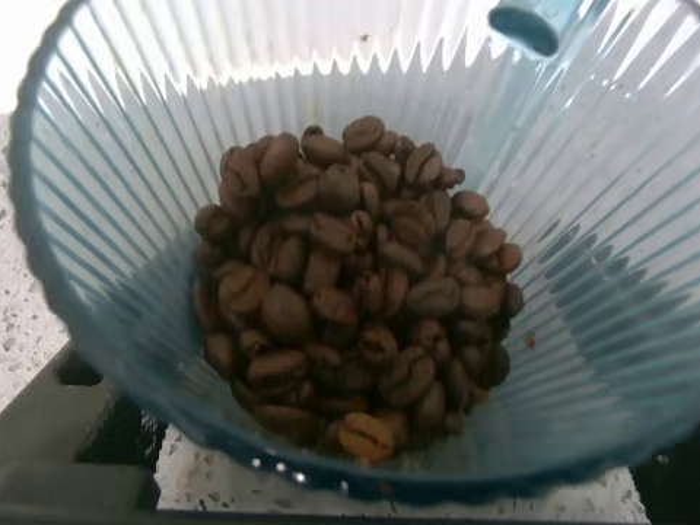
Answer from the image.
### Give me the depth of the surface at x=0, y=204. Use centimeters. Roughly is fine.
16 cm

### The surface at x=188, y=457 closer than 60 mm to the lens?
nope

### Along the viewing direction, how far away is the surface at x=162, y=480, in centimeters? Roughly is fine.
13 cm

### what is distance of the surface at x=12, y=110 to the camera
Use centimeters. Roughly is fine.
18 cm

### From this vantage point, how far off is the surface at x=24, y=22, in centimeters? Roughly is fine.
16 cm

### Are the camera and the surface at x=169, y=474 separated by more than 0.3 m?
nope

